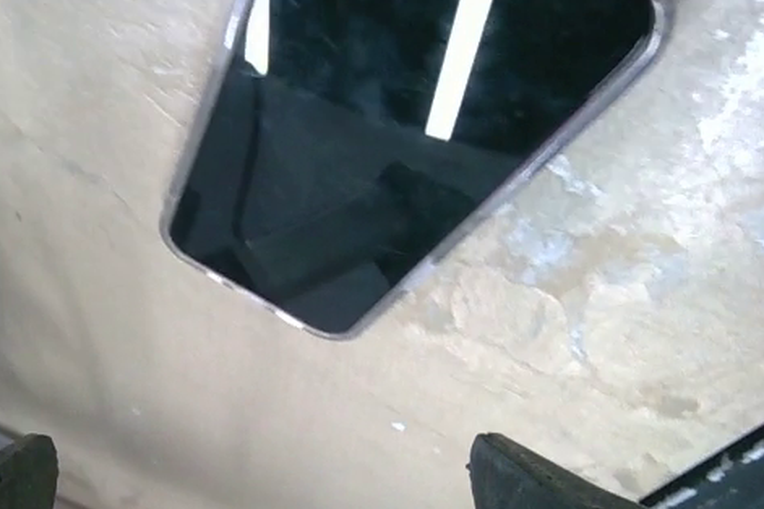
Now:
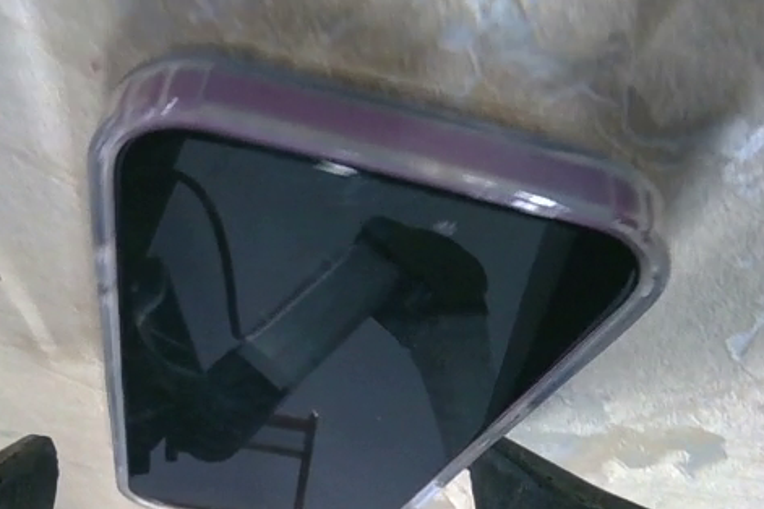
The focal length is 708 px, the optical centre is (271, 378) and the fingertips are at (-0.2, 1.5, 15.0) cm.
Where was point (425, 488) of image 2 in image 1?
[420, 263]
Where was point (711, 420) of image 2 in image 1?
[680, 227]
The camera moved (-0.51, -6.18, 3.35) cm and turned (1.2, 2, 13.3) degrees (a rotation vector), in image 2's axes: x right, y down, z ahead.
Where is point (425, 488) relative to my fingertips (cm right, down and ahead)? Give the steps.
In image 1: (420, 263)
Lens distortion: small
Corrected for the turn = (420, 263) rotated by (-1.2, -2, -13.3) degrees = (366, 251)
Disparity in y = 251 - 488 = -237 px
Pixels from centre = 251 - 378 = -127 px
Depth = (focal length * move down - pixels from centre * move ahead) / disparity = (708 * (-6.18) - (-127) * 3.35) / (-237) = (-4375.44 - (-425.45)) / (-237) = -3949.99 / (-237) = 16.7 cm
Right of the camera = (x - centre x) * depth / focal length = (425 - 271) * 16.7 / 708 = 3.6 cm
Down from the camera = (y - centre y) * depth / focal length = (488 - 378) * 16.7 / 708 = 2.6 cm
From the fingertips = (right, down, depth) - fingertips = (3.6, 2.6, 16.7) - (-0.2, 1.5, 15.0) = (3.8, 1.1, 1.7) cm
Would the fingertips close on that exact spot? no
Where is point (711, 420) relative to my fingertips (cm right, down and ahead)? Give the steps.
In image 1: (680, 227)
Lens distortion: small
Corrected for the turn = (680, 227) rotated by (-1.2, -2, -13.3) degrees = (603, 160)
Disparity in y = 160 - 420 = -260 px
Pixels from centre = 160 - 378 = -218 px
Depth = (focal length * move down - pixels from centre * move ahead) / disparity = (708 * (-6.18) - (-218) * 3.35) / (-260) = (-4375.44 - (-730.3)) / (-260) = -3645.14 / (-260) = 14.0 cm
Right of the camera = (x - centre x) * depth / focal length = (711 - 271) * 14.0 / 708 = 8.7 cm
Down from the camera = (y - centre y) * depth / focal length = (420 - 378) * 14.0 / 708 = 0.8 cm
From the fingertips = (right, down, depth) - fingertips = (8.7, 0.8, 14.0) - (-0.2, 1.5, 15.0) = (8.9, -0.7, -1.0) cm
Would the fingertips close on that exact spot? no
